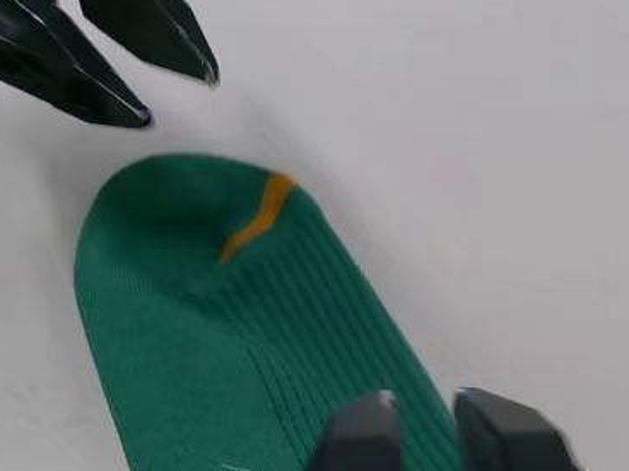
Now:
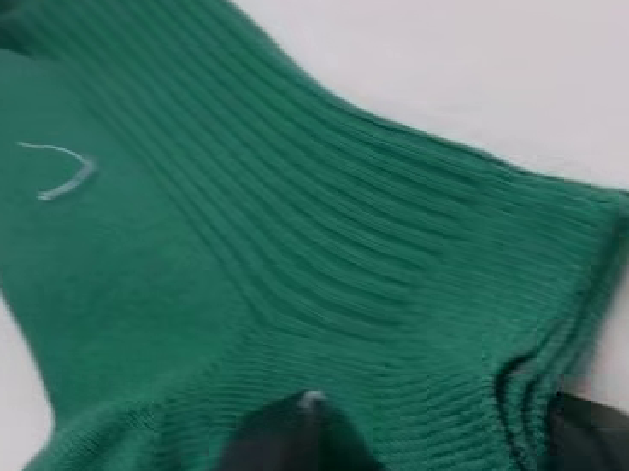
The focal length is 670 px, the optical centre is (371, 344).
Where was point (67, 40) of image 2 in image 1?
[248, 314]
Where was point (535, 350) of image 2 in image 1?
out of view
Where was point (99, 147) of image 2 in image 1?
[259, 433]
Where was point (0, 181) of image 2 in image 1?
[167, 440]
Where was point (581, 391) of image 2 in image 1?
out of view
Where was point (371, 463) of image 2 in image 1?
out of view
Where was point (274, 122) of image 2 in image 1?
out of view
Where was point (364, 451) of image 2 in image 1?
out of view
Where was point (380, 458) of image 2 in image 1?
out of view
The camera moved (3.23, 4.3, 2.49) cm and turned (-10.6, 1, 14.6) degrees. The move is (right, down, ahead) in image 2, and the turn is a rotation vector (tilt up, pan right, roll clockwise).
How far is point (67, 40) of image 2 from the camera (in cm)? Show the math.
Match in image 1: (248, 314)
Lens distortion: too large to triangulate
Depth by eye ≈ 16.9 cm
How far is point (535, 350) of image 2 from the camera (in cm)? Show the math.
Match in image 1: out of view, so can't triangulate
Depth by eye ≈ 9.0 cm
